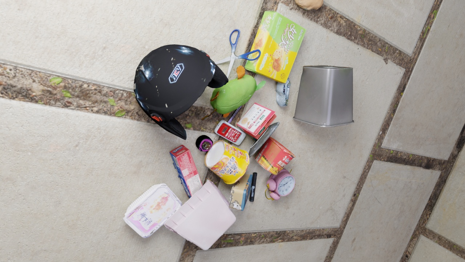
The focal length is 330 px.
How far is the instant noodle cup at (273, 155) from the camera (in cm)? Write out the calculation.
Opposite edges: (261, 147), (285, 165)
Physical span ~ 12.0 cm
Span in pixels = sqrt((285 - 261)**2 + (165 - 147)**2) = 30 px
Depth = focal length * physical span / span in pixels = 330 * 12.0 / 30 = 132.0 cm
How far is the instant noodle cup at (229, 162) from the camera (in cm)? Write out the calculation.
Opposite edges: (212, 146), (244, 174)
Physical span ~ 15.3 cm
Span in pixels = sqrt((244 - 212)**2 + (174 - 146)**2) = 43 px
Depth = focal length * physical span / span in pixels = 330 * 15.3 / 43 = 117.4 cm
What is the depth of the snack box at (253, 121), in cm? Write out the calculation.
Opposite edges: (267, 108), (245, 132)
Physical span ~ 12.0 cm
Span in pixels = sqrt((267 - 245)**2 + (132 - 108)**2) = 33 px
Depth = focal length * physical span / span in pixels = 330 * 12.0 / 33 = 120.0 cm
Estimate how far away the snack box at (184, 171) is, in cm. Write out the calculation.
Opposite edges: (177, 147), (194, 193)
Physical span ~ 17.2 cm
Span in pixels = sqrt((194 - 177)**2 + (193 - 147)**2) = 49 px
Depth = focal length * physical span / span in pixels = 330 * 17.2 / 49 = 115.8 cm
